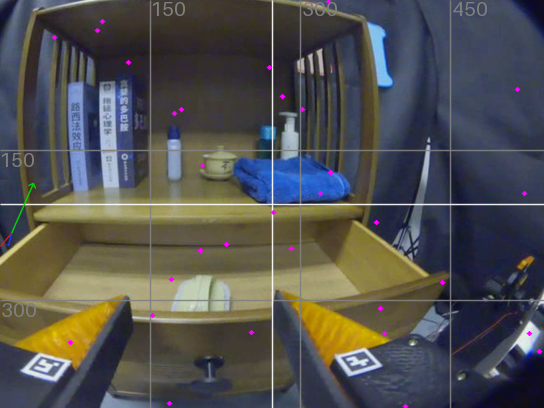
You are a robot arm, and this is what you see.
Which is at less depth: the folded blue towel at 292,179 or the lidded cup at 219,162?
the folded blue towel
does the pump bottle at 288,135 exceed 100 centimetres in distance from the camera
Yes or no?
no
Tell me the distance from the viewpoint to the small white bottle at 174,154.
54.6 centimetres
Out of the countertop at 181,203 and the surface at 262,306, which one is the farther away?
the countertop at 181,203
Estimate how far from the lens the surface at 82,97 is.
37.4 centimetres
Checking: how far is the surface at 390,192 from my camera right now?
98.8 centimetres
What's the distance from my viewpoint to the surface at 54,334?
7.1 centimetres
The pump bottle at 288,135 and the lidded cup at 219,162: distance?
19.6 centimetres
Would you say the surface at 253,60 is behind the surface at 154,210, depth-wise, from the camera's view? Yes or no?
yes
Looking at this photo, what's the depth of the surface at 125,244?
46.2 centimetres
